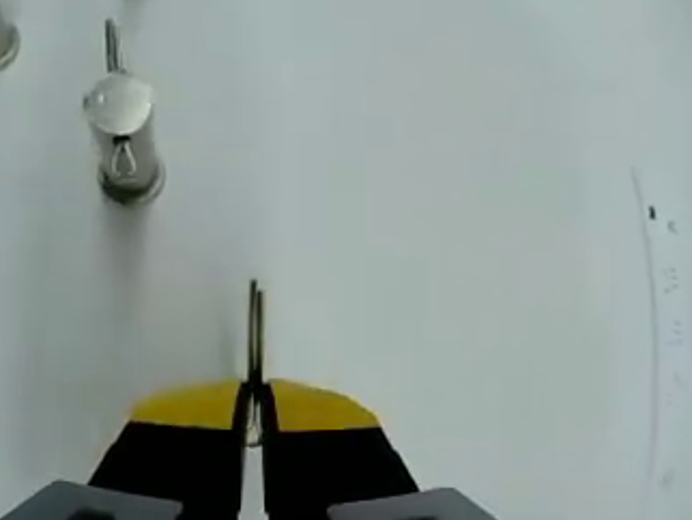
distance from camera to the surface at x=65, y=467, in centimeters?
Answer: Looks like 14.0 centimeters.
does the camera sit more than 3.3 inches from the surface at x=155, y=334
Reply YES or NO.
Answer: YES
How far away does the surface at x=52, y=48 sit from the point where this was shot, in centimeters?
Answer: Its depth is about 15.4 centimeters.
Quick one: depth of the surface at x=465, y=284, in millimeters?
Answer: It's 216 millimeters away.
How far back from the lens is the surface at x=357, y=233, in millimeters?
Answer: Its depth is about 198 millimeters.
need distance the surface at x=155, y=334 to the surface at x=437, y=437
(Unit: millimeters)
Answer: It comes to 134 millimeters.
